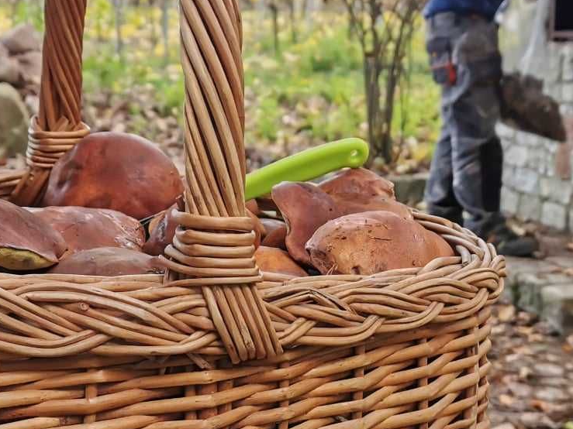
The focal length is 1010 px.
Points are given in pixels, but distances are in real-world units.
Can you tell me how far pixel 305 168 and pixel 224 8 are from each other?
442 millimetres

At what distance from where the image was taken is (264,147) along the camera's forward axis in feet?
25.9

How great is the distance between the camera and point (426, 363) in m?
1.09

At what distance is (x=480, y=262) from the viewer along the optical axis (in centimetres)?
114

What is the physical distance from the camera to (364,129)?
818 cm

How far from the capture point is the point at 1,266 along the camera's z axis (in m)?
1.06

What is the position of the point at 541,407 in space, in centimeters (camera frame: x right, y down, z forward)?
(98, 74, 379)

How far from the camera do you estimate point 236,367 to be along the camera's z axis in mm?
968

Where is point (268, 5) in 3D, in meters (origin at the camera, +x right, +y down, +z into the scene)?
(-0.22, -2.72, 13.30)

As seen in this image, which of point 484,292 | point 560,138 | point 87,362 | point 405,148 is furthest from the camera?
point 405,148

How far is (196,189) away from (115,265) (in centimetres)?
16

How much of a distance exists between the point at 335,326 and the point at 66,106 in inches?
27.9

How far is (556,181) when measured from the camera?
6.34m

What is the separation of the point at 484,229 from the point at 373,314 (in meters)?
4.53

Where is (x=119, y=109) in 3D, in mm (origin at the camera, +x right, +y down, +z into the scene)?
(-1366, -860, 8433)

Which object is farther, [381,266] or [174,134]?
[174,134]

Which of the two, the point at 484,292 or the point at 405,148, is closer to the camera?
the point at 484,292

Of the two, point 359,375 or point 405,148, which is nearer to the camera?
point 359,375

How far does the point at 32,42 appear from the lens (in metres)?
8.86

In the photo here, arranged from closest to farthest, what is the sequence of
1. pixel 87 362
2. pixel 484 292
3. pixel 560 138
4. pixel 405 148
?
1. pixel 87 362
2. pixel 484 292
3. pixel 560 138
4. pixel 405 148

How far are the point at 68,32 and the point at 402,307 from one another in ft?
2.39

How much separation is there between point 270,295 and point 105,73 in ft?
27.9

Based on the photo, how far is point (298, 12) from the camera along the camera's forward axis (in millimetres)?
18384
